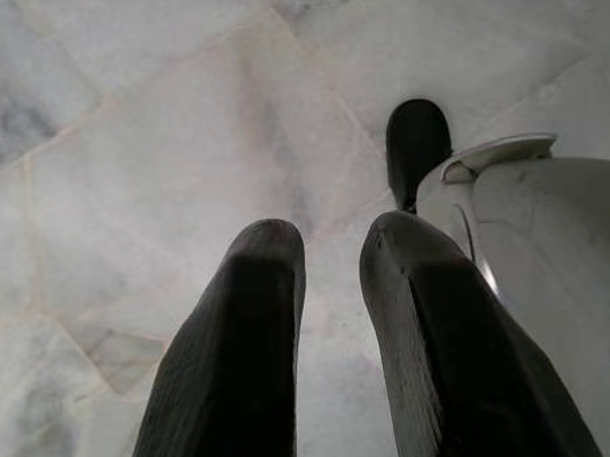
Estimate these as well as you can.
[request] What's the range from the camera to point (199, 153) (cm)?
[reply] 66.3
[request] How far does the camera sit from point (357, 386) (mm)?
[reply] 696
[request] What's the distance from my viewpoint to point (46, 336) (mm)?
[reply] 728
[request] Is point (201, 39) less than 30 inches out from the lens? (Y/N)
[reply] Y
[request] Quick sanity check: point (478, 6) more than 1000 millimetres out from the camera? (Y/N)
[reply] N
